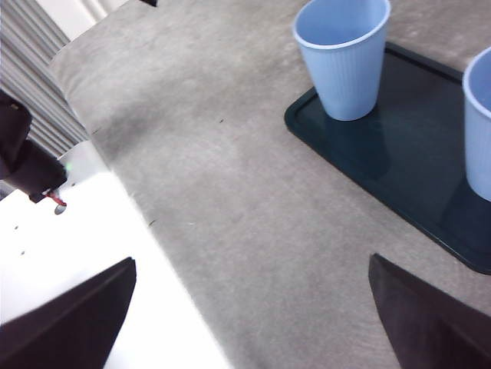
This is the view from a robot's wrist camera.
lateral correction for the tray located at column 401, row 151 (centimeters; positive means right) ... 14
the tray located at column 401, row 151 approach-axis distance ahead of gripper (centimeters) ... 22
